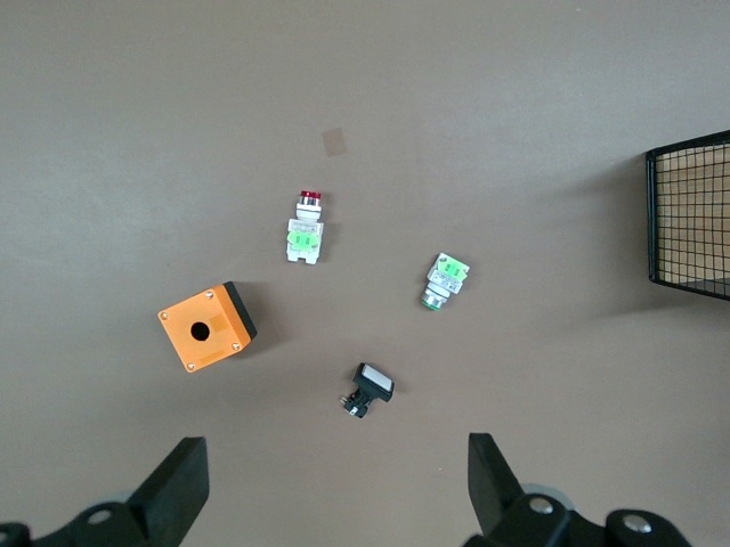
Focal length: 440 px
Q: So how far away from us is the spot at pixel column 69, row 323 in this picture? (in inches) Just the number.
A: 21.9
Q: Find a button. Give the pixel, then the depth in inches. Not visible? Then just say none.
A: column 305, row 228, 19.9 inches
